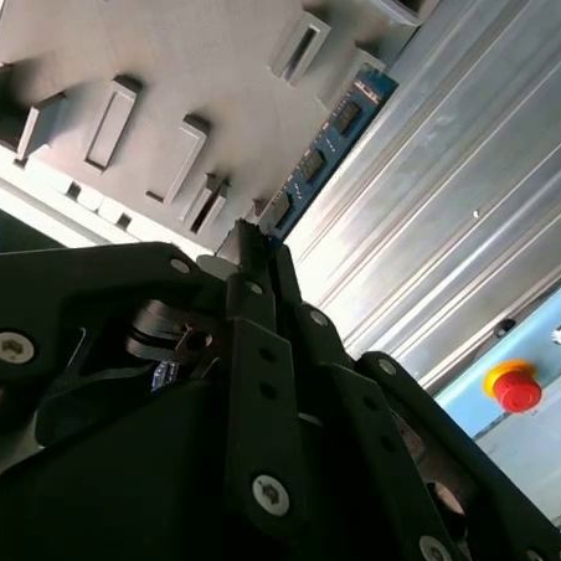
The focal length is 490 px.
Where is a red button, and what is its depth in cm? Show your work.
Pixel: (516, 389)
Edges: (503, 361), (520, 412)
Size in the image = sqrt((520 - 503)**2 + (412 - 361)**2) = 54 px
True size ~ 3.6 cm
Depth = focal length * true size / size in the image = 490 * 3.6 / 54 = 32.7 cm
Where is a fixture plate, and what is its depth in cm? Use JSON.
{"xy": [199, 63], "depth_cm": 28.5}
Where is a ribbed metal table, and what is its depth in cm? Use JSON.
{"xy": [471, 186], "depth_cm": 32.1}
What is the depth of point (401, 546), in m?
0.07
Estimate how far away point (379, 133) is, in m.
0.31
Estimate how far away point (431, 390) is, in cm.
40.8
